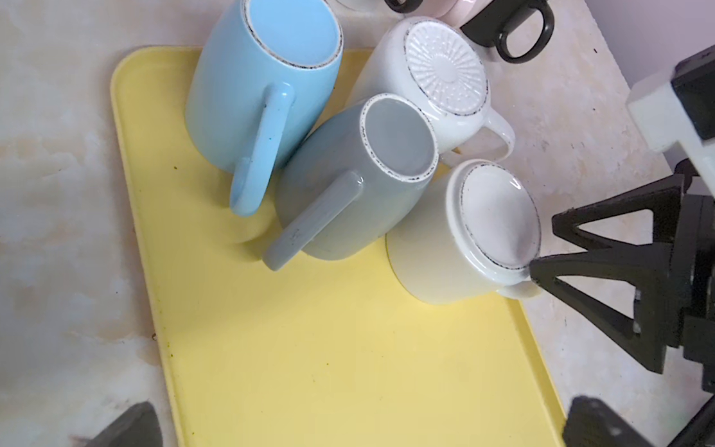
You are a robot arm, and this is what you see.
Estimate the distance from the camera to pixel x=460, y=52. Roughly is fine. 31 cm
Which object has the greater depth, pixel x=708, y=71 or pixel x=425, y=62? Pixel x=425, y=62
Which is the more distant of pixel x=413, y=180 and pixel x=308, y=297? Pixel x=308, y=297
I'm wondering how far pixel x=223, y=5 is from pixel x=460, y=52. Roughly is fine. 19 cm
How far away does pixel x=361, y=395 sit from the point where this was shot? Roughly is fine. 29 cm
Quick one: depth of pixel x=223, y=5? Roughly is fine. 33 cm
I'd like to know the distance between pixel x=425, y=62 and pixel x=708, y=71. Roughly is fine. 16 cm
What's the distance between pixel x=361, y=395 and pixel x=308, y=297? Roughly is fine. 7 cm
